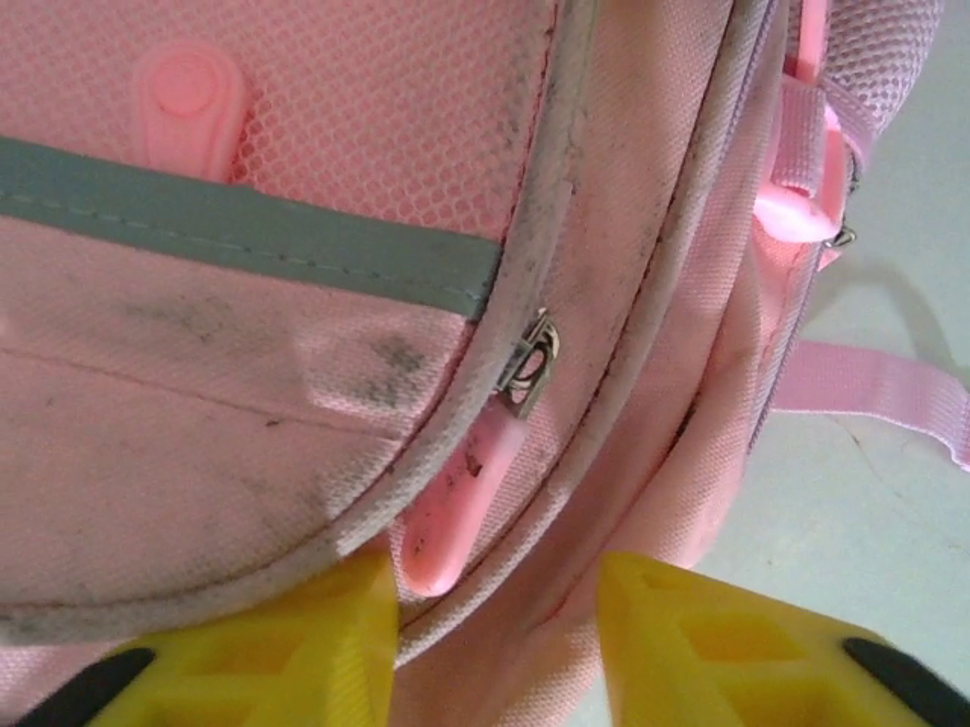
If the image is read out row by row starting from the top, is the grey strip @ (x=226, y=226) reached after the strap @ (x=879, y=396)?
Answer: No
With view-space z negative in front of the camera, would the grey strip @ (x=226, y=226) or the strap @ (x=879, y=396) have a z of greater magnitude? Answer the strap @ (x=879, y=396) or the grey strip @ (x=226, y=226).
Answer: The strap
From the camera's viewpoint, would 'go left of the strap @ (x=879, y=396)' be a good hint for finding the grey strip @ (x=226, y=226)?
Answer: Yes
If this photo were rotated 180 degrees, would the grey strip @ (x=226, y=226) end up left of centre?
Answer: No
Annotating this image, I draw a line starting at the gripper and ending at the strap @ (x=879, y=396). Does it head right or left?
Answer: Right
